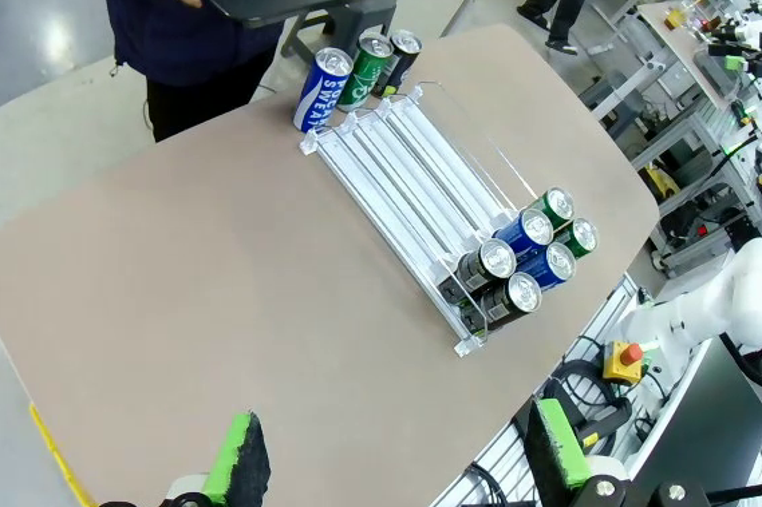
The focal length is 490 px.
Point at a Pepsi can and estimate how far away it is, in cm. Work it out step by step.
Location: (528, 234)
Edge pixels: (514, 219), (539, 249)
Size in pixels = √((539 - 514)² + (249 - 219)²) = 39 px
Physical size ≈ 5.0 cm
Distance from the camera = focal length · physical size / size in pixels = 490 · 5.0 / 39 = 62.8 cm
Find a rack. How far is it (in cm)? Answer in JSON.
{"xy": [406, 155], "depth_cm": 73.8}
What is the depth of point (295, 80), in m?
1.912
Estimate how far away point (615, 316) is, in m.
1.004
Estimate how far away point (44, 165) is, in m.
1.417
